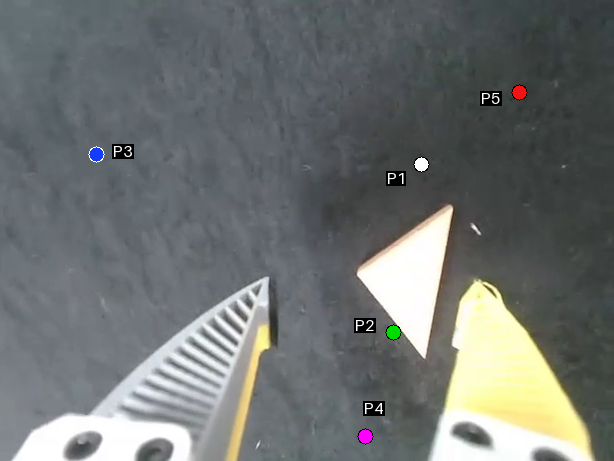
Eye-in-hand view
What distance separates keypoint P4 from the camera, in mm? roughly 158 millimeters
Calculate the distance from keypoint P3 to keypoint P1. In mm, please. roughly 107 millimeters
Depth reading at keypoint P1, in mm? roughly 132 millimeters
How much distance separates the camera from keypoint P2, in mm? roughly 147 millimeters
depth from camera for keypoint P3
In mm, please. roughly 149 millimeters
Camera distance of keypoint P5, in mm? roughly 123 millimeters
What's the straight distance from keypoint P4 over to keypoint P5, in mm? roughly 125 millimeters
